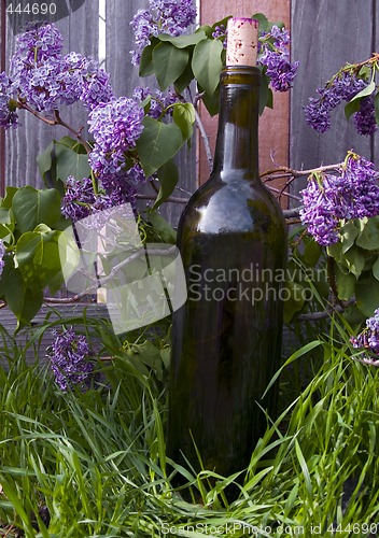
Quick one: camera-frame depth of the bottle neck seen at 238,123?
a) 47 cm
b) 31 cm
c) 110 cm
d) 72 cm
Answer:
d
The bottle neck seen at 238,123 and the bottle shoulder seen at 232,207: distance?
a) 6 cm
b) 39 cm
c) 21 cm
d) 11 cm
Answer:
a
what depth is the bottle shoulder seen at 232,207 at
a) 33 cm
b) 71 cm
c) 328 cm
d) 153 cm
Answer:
b
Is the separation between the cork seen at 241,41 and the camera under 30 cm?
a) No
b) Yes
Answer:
a
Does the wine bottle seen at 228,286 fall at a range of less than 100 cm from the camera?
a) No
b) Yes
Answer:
b
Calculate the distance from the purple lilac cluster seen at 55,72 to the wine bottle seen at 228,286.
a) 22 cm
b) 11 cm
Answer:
a
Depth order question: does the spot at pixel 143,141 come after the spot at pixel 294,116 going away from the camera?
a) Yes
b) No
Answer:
b
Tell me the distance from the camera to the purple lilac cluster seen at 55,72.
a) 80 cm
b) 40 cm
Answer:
a
